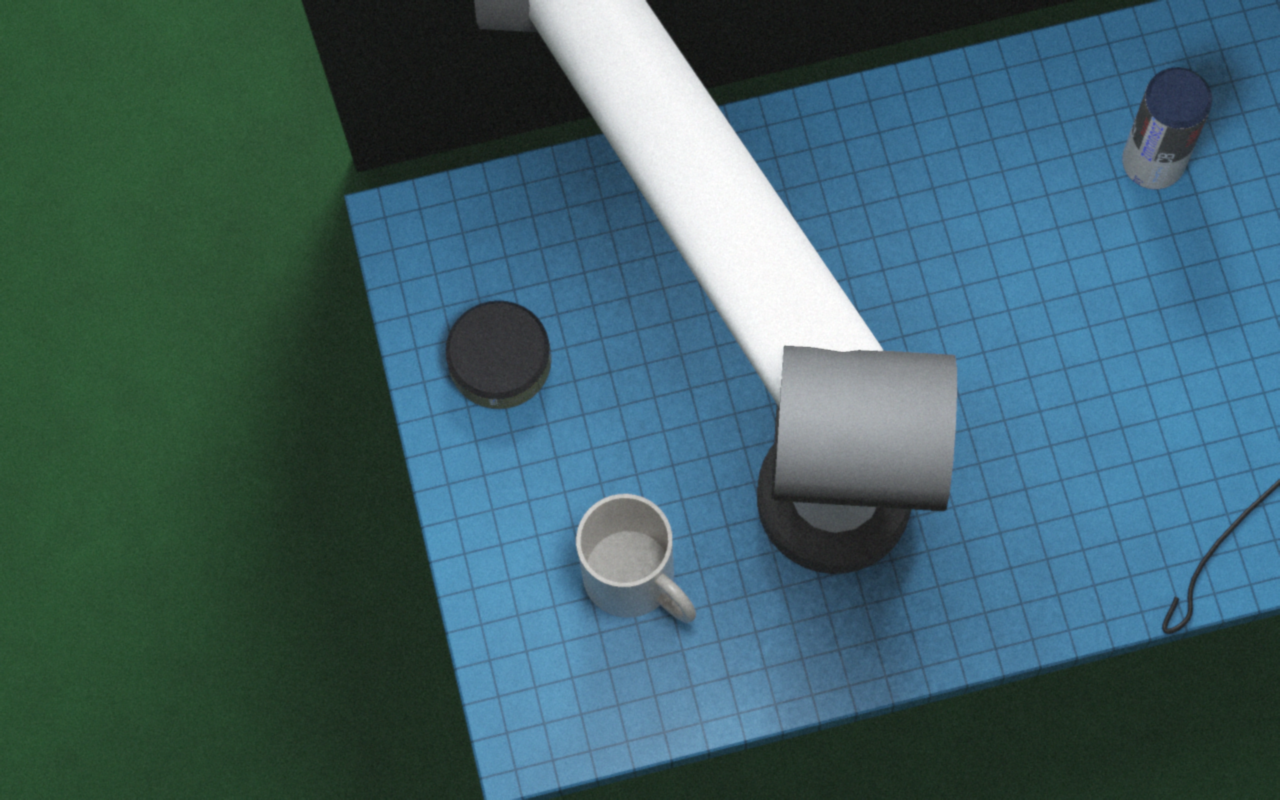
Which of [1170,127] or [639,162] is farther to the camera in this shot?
[1170,127]

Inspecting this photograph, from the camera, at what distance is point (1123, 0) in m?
3.115

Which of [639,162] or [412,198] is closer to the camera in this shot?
[639,162]

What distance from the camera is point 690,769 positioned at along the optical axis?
2.851 meters

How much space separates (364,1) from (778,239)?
1.133 metres

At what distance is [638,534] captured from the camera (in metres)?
2.163

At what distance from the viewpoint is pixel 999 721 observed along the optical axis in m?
2.858

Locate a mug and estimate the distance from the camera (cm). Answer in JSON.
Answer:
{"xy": [630, 559], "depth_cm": 215.7}

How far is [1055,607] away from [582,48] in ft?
2.144

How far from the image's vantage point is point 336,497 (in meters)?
2.954

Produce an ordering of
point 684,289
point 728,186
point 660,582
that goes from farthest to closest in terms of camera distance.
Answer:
point 684,289, point 660,582, point 728,186

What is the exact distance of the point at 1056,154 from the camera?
226.0 centimetres

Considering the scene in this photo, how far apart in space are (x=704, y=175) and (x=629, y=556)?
1.766 feet

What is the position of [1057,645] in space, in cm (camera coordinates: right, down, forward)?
(33.1, 19.5, 213.0)

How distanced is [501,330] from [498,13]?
40.9cm

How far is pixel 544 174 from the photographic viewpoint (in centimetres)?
226.6

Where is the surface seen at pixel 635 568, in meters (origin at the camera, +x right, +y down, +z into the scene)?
(-0.004, 0.135, 2.154)

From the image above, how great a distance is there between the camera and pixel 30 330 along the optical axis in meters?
3.023
